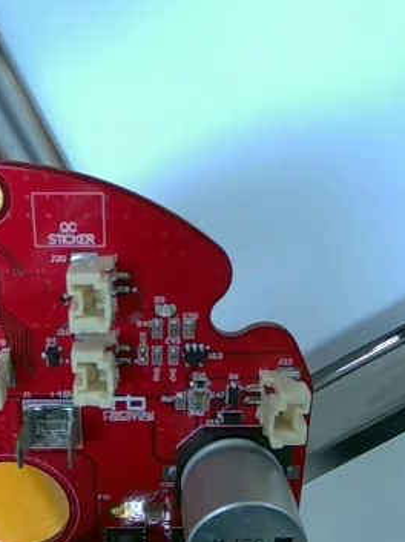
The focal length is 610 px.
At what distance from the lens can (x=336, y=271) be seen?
234 mm

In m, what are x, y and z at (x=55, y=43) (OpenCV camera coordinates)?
(-0.048, -0.074, 0.196)

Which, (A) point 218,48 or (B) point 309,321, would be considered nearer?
(A) point 218,48

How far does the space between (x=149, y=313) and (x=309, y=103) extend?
0.151 meters

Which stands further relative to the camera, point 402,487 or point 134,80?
point 402,487

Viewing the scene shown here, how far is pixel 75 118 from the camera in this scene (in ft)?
0.662

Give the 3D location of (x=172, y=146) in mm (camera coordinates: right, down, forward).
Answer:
(-11, -43, 211)

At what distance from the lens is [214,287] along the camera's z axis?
90 millimetres

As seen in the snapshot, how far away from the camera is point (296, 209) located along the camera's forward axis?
225mm

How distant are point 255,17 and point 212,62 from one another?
0.020m

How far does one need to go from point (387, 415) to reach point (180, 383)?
0.489 ft

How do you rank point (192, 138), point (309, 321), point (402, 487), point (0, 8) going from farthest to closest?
point (402, 487) → point (309, 321) → point (192, 138) → point (0, 8)

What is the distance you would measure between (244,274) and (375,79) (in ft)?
0.270

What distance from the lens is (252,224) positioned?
223 mm

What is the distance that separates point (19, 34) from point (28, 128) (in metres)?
0.030

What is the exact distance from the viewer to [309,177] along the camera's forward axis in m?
0.224

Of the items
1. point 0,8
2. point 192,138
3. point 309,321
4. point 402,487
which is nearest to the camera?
point 0,8

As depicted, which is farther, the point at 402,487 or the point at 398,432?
the point at 402,487

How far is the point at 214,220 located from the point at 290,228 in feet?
0.096

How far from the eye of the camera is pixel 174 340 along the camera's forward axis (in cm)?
9.1

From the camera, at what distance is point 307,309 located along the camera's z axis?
0.770 ft

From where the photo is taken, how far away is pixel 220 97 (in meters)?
0.211

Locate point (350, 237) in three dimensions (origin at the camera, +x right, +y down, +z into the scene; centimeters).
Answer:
(5.5, -1.2, 23.2)
